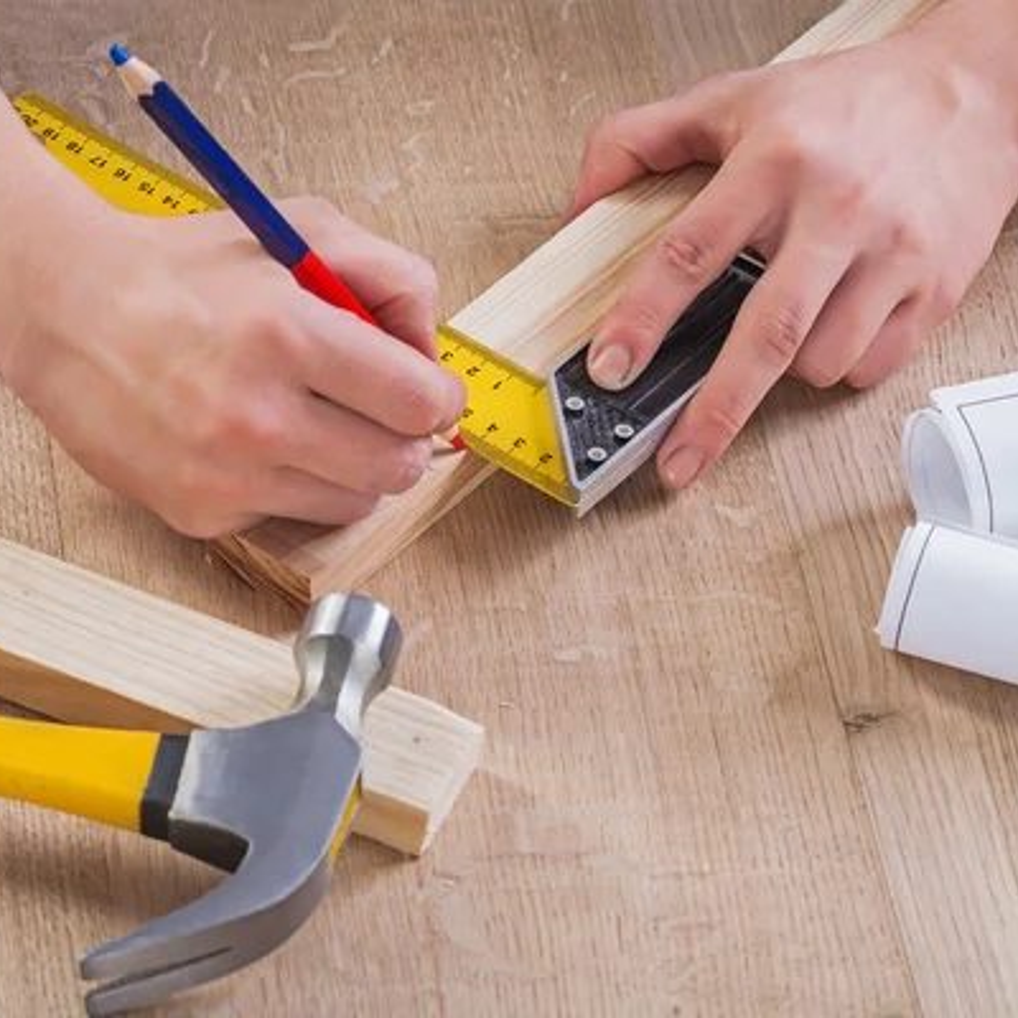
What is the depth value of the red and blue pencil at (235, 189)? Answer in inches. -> 34.9 in
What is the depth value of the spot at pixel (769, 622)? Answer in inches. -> 37.8 in
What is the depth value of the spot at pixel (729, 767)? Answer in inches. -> 36.4 in
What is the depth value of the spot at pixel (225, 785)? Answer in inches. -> 33.5 in
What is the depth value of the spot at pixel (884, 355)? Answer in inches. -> 40.3 in
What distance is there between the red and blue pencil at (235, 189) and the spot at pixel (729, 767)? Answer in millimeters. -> 233 mm
